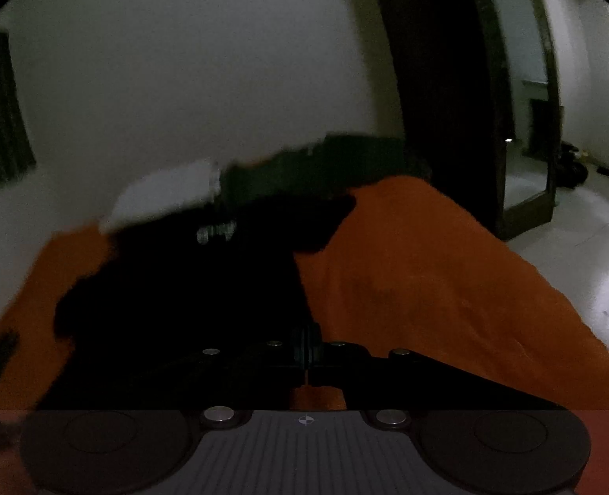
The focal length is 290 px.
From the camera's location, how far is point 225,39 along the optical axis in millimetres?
853

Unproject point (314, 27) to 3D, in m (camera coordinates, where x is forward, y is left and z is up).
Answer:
(0.878, -0.035, 0.838)

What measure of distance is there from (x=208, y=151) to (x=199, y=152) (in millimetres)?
36

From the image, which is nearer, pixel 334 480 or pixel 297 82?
pixel 334 480

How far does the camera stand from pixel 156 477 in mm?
34

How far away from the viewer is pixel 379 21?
88.5cm

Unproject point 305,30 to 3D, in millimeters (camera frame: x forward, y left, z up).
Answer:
(878, 0, 824)

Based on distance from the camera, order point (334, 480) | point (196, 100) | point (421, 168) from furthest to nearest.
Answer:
point (196, 100) > point (421, 168) > point (334, 480)

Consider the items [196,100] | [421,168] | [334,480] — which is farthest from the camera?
[196,100]

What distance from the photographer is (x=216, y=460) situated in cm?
4.2

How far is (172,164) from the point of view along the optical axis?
102.7cm

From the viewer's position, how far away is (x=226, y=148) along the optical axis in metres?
1.043

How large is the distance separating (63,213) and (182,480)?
1465 mm

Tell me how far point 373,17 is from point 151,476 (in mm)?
1315

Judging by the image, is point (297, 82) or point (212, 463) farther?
point (297, 82)

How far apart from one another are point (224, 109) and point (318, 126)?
36.6 cm

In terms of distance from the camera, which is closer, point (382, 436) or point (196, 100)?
point (382, 436)

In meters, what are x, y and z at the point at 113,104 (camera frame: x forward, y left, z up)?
(0.874, 0.754, 0.581)

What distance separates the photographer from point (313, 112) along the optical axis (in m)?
1.040

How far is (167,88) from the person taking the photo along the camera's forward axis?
2.947ft

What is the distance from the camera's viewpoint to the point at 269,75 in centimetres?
94.7

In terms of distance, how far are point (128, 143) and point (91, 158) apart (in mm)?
197

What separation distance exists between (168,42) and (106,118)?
385mm
